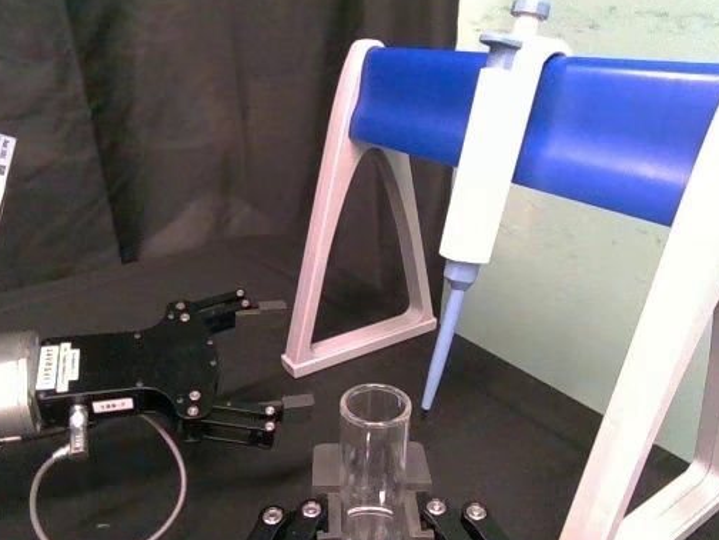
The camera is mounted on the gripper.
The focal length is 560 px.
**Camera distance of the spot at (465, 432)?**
437 millimeters

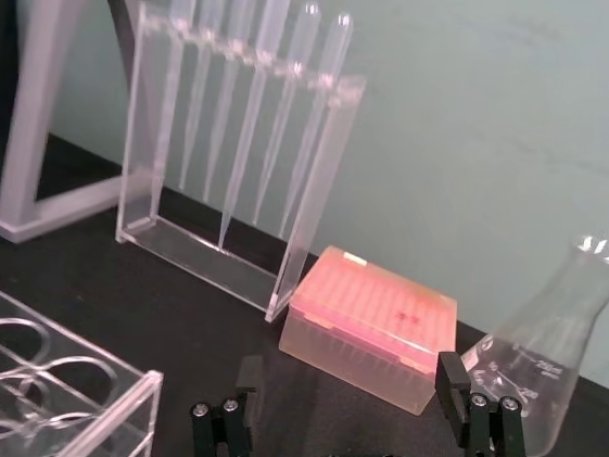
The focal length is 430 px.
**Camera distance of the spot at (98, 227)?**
383 millimeters

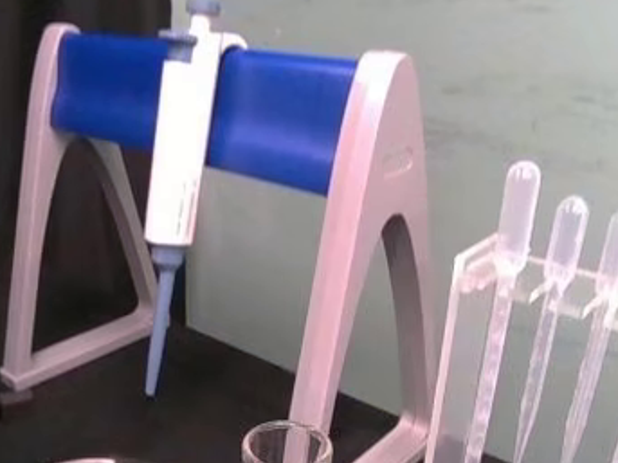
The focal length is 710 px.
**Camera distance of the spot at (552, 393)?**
788 millimeters

